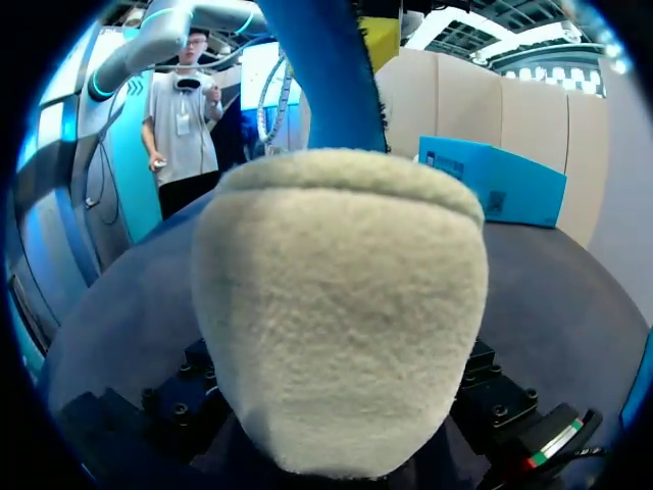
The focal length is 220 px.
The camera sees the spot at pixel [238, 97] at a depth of 140.1 cm.
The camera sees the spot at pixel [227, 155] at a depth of 164.4 cm.
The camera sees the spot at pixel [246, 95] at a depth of 133.5 cm.
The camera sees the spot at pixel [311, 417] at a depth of 4.0 cm.
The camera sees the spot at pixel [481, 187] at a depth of 31.8 cm.
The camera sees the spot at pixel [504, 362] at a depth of 10.8 cm.
